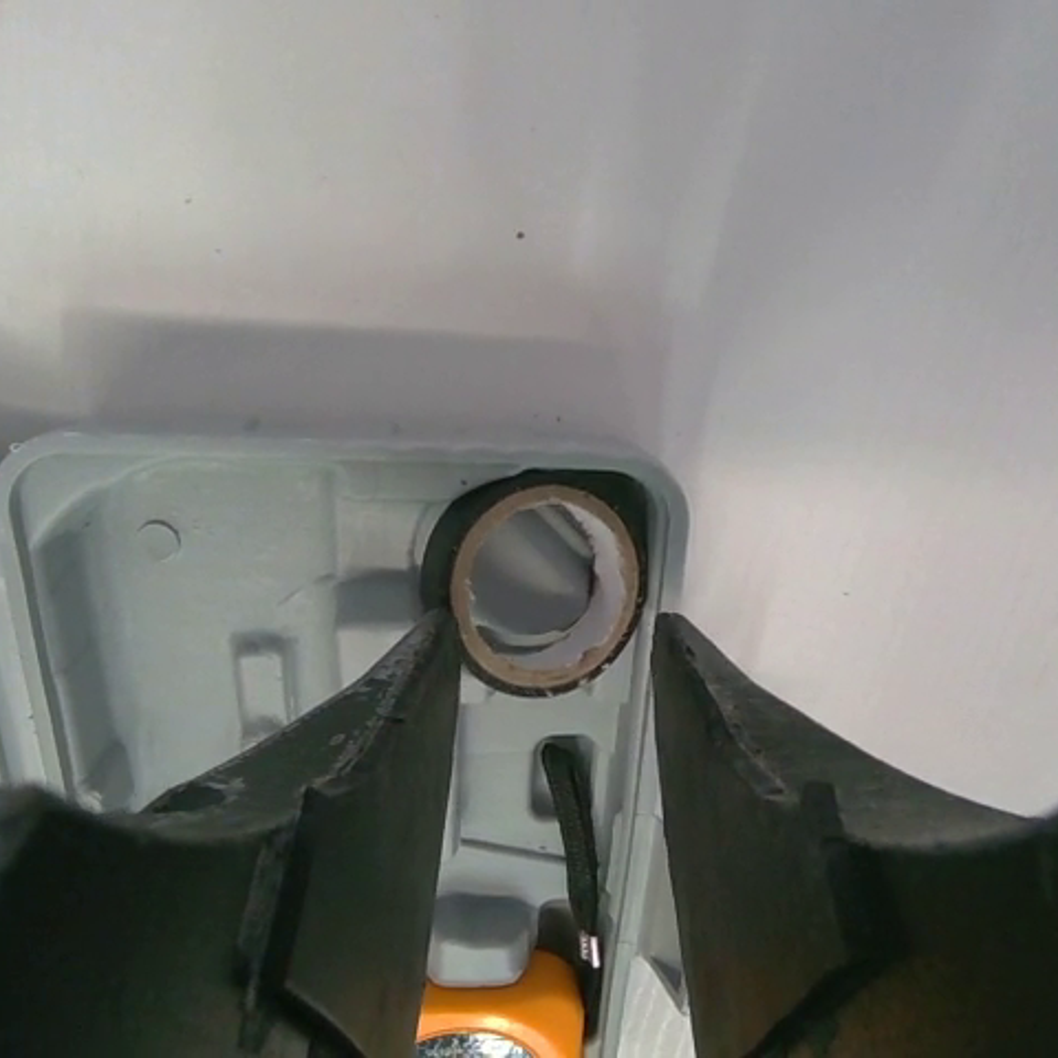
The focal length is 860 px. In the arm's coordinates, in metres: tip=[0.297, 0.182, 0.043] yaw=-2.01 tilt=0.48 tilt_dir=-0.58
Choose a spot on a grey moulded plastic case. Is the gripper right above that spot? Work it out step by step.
Grey moulded plastic case: at (76, 472)
Spot straight below the gripper: (544, 563)
Gap right in the image ≈ -0.084 m
Gap up in the image ≈ 0.022 m
Image right, in the arm's axes = (cos(yaw), sin(yaw)) = (cos(-2.01), sin(-2.01)) = (-0.425, -0.905)
Image up, in the arm's axes = (-sin(yaw), cos(yaw)) = (0.905, -0.425)
Move = gap right × image right + gap up × image up = -0.084 × (-0.425, -0.905) + 0.022 × (0.905, -0.425) = (0.056, 0.067) m
Goal = tip + move = (0.297, 0.182) + (0.056, 0.067) = (0.353, 0.249) m
Length of the move = √(0.056² + 0.067²) = 0.087 m
Lined up (within 0.02 m)? 0.087 ≥ 0.02, so no
